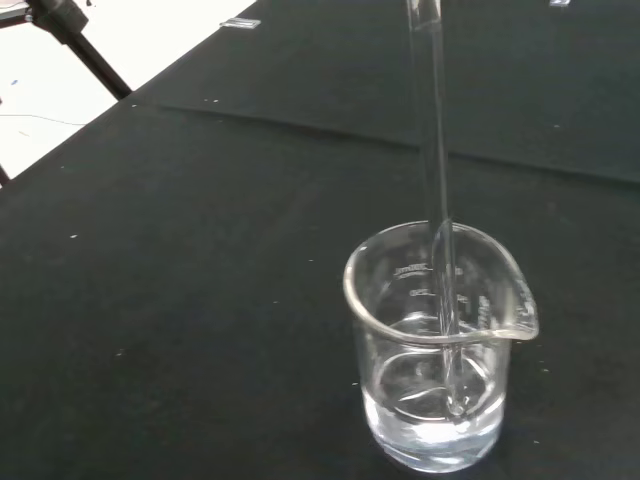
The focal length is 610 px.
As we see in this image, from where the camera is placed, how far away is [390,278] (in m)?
0.276

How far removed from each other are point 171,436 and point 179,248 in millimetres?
143

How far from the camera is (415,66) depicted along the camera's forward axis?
0.559 meters

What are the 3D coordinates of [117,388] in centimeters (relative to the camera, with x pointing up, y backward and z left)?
(-8.0, -33.4, 11.2)

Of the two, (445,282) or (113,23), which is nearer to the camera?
(445,282)

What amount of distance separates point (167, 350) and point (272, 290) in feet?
0.233

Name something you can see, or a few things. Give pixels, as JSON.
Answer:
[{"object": "beaker", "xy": [439, 355]}, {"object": "glass rod", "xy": [433, 149]}]

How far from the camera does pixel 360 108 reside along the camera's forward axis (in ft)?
1.726

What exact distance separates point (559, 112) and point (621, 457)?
0.296 m

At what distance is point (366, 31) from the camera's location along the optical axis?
64.0cm

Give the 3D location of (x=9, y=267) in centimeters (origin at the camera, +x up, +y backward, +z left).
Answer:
(-1.8, -41.9, 21.3)

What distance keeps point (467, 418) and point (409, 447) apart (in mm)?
30

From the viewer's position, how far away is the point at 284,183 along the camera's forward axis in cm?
45.7

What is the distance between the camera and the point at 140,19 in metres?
2.651

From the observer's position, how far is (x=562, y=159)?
1.451ft

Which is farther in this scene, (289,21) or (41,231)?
(289,21)

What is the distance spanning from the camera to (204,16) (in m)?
2.587

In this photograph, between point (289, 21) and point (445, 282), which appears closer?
point (445, 282)
